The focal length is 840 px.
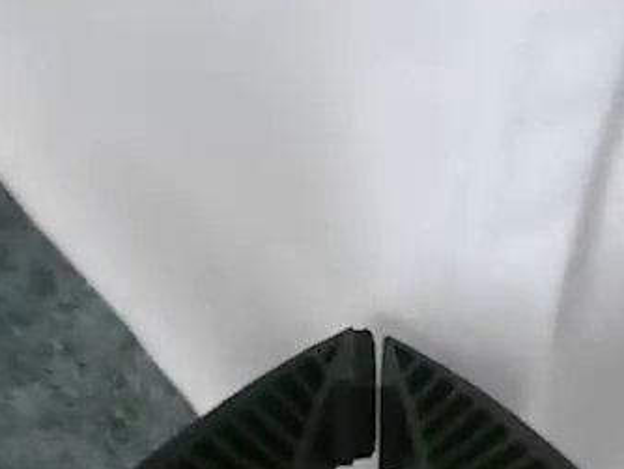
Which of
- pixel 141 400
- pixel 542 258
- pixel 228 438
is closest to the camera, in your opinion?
pixel 228 438

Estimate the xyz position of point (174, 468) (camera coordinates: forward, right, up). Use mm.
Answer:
(100, -15, -27)

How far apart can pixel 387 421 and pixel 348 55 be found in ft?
0.170

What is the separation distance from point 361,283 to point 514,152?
0.101 feet

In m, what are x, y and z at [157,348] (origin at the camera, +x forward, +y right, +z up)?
(0.144, -0.025, -0.019)

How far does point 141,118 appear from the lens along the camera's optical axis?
0.125 m

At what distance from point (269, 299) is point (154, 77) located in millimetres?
37

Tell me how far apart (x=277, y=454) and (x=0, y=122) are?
2.56 inches

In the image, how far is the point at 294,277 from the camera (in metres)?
0.131

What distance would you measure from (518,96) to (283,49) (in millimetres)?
34

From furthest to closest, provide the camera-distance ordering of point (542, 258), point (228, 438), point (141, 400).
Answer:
point (141, 400) > point (542, 258) > point (228, 438)

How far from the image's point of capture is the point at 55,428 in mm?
156

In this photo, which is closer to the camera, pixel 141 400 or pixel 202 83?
pixel 202 83

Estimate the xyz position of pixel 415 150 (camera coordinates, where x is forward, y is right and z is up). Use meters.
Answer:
(0.122, 0.015, 0.012)

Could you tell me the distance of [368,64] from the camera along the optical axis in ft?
0.383

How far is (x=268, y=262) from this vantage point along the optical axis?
0.429 feet

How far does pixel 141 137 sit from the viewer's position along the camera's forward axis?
0.126 metres

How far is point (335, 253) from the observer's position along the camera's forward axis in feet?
0.423

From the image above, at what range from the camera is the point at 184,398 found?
0.149m

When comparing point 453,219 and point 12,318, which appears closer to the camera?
point 453,219

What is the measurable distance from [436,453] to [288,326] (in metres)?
0.039

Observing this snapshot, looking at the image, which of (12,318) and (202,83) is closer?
(202,83)

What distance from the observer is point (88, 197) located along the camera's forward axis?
0.134m
